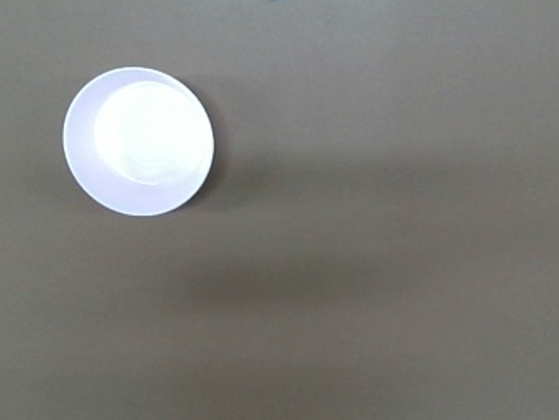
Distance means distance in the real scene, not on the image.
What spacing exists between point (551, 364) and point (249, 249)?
30.9 cm

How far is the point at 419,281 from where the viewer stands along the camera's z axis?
1.852ft

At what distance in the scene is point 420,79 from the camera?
52.1 cm

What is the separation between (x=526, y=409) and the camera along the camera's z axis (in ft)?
1.95

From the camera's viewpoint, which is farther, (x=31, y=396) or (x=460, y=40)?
(x=31, y=396)

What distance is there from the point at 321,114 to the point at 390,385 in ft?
0.88

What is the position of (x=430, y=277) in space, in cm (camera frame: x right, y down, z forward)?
(13.8, 6.1, 56.3)

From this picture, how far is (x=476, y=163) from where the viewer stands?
537 millimetres

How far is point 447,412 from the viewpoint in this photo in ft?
1.96

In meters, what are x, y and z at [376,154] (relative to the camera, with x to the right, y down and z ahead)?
(0.084, -0.048, 0.537)

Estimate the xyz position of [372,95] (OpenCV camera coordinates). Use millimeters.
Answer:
(79, -97, 524)

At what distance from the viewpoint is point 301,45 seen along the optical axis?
516 mm

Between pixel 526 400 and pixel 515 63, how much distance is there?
320mm

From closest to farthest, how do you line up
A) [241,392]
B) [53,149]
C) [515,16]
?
[515,16] → [53,149] → [241,392]

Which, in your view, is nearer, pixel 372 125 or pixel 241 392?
pixel 372 125

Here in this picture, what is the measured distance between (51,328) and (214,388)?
0.536 feet

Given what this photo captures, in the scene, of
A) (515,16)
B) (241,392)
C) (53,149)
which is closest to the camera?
(515,16)

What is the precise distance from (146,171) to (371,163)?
19.7 cm

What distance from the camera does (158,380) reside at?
59.3cm

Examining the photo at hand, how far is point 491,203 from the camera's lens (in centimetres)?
54.6

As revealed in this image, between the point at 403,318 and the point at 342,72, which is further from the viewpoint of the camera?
the point at 403,318

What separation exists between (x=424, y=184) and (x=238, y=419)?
11.30 inches

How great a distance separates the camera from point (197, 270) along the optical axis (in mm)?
566
